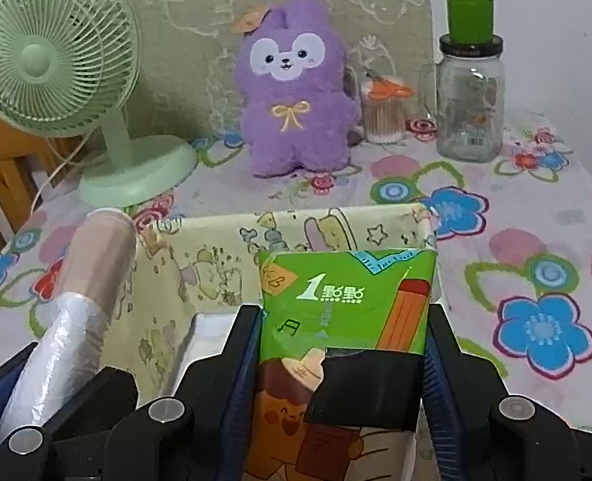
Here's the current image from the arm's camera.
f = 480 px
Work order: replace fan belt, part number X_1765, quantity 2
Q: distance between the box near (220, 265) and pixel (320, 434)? Roughly 9.8 inches in a straight line.
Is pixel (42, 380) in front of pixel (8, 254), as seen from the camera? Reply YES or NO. YES
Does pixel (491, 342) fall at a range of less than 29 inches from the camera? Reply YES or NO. YES
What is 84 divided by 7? 12
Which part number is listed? X_1765
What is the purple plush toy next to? A small clear container with an orange decoration
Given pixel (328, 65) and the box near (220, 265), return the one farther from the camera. Pixel (328, 65) sits farther back.
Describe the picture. Black gripper jaws hold a green packet with a cartoon print over a pale yellow patterned bin, with a green fan, a purple plush toy and a glass jar behind it on a floral tablecloth.
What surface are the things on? A table with a flower-print cloth
